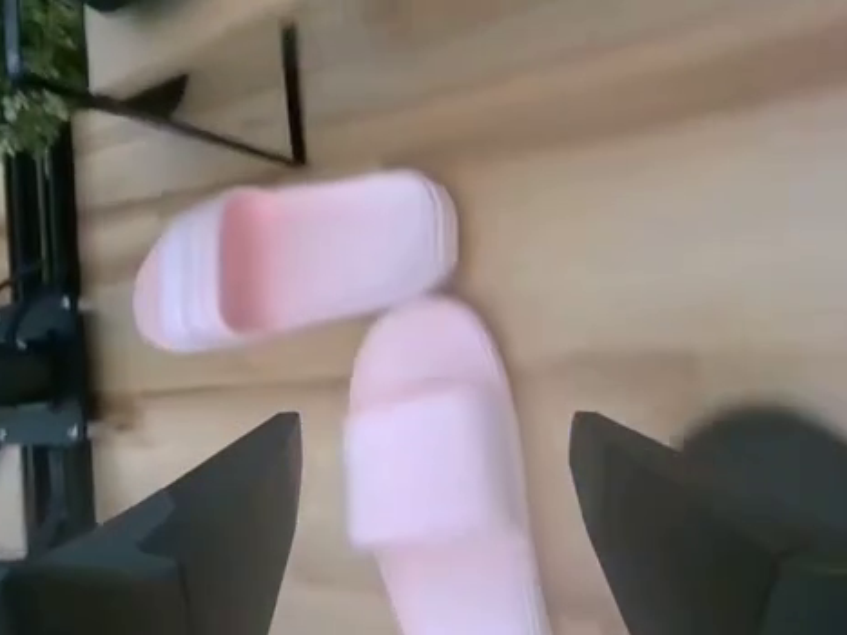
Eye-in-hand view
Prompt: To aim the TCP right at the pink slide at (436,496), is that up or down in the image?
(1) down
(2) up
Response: 1

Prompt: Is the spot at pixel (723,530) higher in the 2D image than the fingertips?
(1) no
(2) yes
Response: 1

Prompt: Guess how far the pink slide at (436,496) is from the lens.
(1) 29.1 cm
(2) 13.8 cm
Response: 1

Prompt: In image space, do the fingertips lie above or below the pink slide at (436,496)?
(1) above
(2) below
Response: 1

